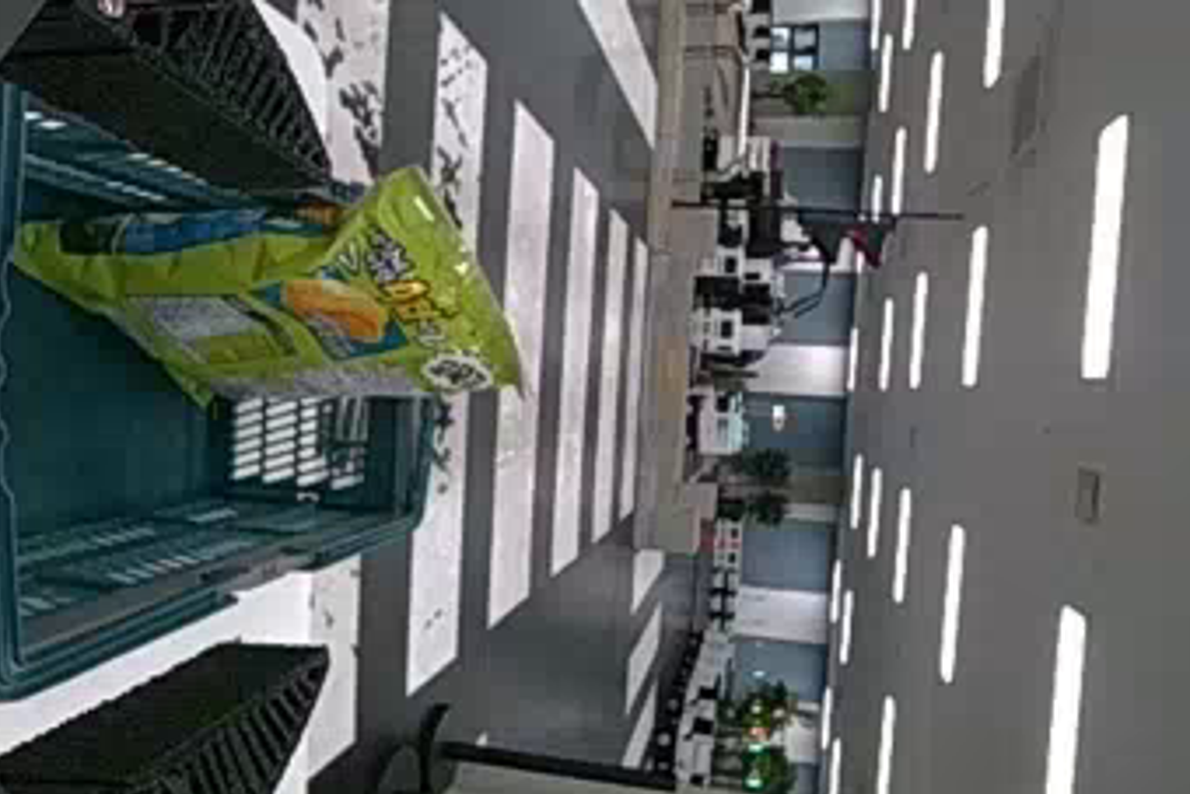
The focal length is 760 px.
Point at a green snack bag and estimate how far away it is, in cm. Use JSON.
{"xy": [302, 306], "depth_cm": 37.8}
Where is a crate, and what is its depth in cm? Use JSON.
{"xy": [166, 498], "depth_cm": 48.5}
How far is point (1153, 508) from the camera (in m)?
3.086
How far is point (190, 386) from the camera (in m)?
0.486
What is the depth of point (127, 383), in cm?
45.3
